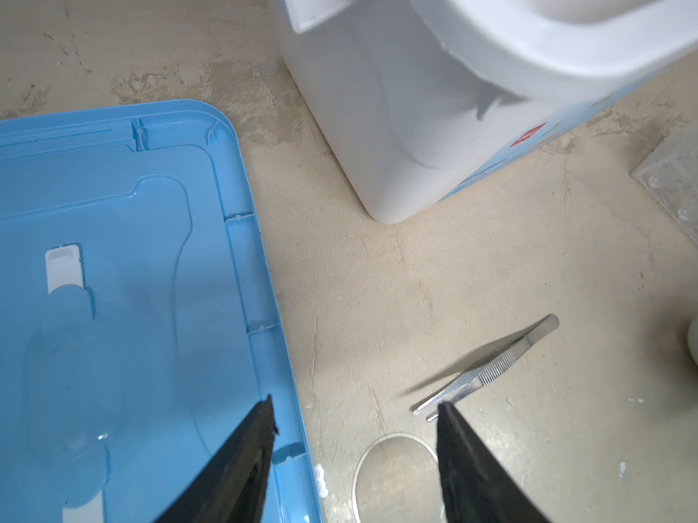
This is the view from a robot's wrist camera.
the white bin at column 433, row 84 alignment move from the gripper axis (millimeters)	right 27, then up 91
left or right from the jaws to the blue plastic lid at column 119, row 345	left
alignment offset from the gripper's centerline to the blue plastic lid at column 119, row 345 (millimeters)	left 143, then down 42
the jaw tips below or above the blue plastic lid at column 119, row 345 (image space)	below
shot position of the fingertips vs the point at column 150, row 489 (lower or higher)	higher
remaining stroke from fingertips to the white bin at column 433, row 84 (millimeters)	46
